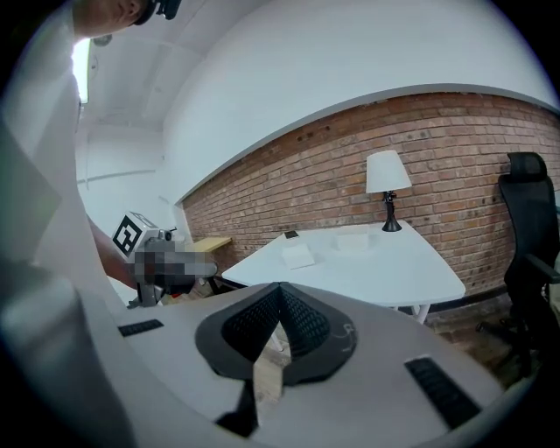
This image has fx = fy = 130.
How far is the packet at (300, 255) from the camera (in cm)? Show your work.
Real size ≈ 10.0 cm
Edge pixels: (284, 260), (311, 253)
Size in the image = √((311 − 284)² + (260 − 253)²) = 28 px
Depth = focal length × real size / size in the image = 130 × 10.0 / 28 = 46.4 cm
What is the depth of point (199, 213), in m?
1.78
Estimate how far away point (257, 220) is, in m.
1.18
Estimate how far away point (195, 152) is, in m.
1.26
